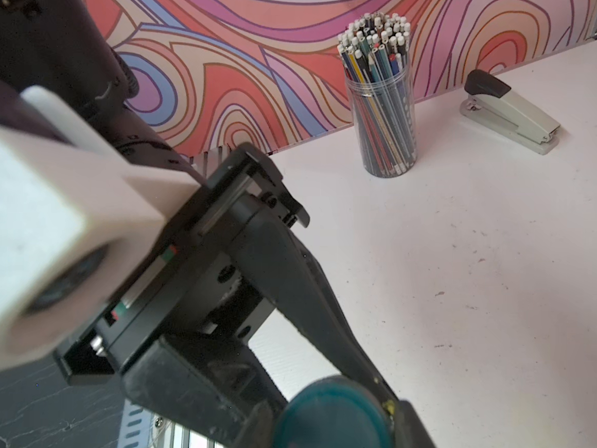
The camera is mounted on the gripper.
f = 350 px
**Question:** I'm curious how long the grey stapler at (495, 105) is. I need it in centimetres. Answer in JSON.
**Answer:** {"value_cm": 14.4}

